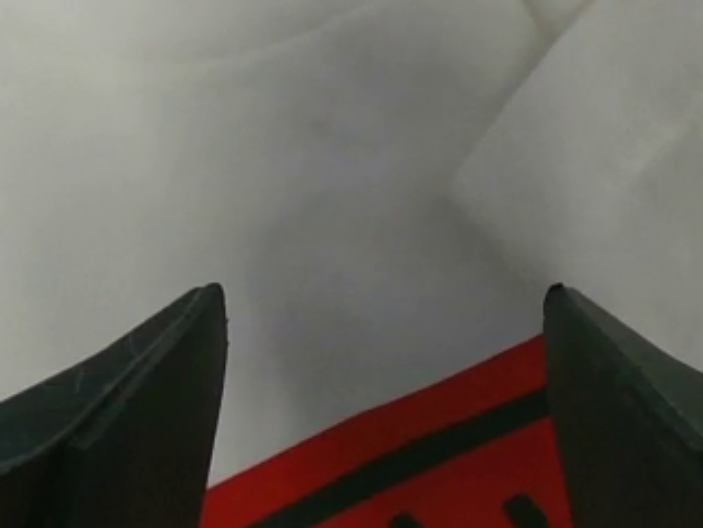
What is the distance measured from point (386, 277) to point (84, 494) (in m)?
0.097

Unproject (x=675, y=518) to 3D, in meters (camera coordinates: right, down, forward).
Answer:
(0.030, 0.024, 0.081)

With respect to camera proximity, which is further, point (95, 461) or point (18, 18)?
point (18, 18)

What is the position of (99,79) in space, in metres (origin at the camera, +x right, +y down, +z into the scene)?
(-0.051, -0.037, 0.175)

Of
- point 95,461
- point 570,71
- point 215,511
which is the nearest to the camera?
point 95,461

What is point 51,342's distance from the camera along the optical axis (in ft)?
0.611

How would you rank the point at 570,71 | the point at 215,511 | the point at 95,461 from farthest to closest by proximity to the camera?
the point at 215,511 → the point at 570,71 → the point at 95,461

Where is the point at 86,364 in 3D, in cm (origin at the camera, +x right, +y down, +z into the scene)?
(-3.2, 1.2, 10.8)

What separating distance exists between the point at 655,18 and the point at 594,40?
0.47 inches

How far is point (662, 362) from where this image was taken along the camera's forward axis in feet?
0.347

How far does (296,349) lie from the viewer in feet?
0.582

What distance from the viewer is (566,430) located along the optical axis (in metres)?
0.130

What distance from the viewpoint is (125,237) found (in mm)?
179

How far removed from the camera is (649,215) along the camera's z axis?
0.529 feet

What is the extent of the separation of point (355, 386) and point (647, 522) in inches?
3.63

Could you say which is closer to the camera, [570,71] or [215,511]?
[570,71]

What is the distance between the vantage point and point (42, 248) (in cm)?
18.3

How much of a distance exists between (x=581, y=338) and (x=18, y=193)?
0.122 metres

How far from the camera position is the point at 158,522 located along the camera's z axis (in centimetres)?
10.8

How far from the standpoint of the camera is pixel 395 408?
17.5cm

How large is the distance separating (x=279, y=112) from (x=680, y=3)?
7.9 centimetres

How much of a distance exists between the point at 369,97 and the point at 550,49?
36 mm
